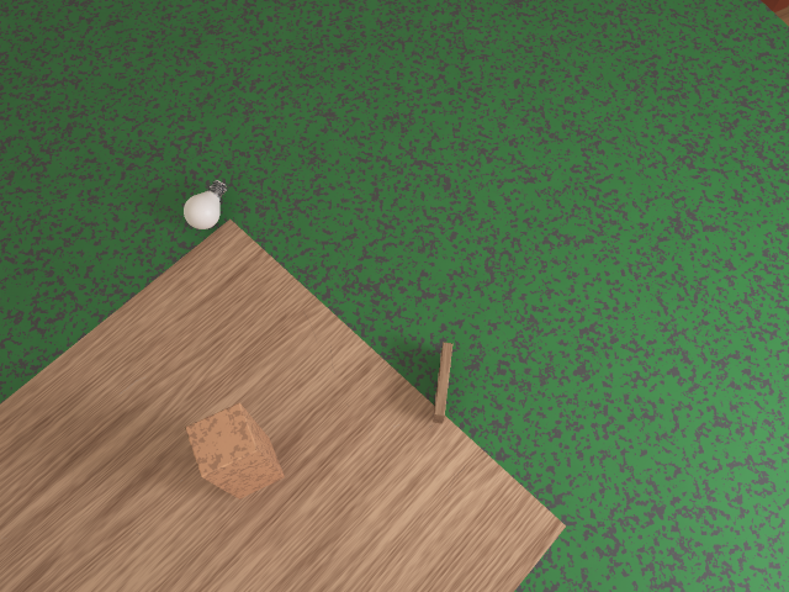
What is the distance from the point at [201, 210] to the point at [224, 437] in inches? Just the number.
9.3
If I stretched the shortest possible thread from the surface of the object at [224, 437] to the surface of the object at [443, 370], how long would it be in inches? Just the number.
4.8
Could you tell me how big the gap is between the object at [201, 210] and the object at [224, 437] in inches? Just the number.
7.7
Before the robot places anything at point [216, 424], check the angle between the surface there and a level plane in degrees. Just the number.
0
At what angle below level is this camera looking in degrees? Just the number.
65
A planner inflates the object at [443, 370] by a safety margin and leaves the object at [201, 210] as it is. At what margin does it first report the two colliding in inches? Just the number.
9.1
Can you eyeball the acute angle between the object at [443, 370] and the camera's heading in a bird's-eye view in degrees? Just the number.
9
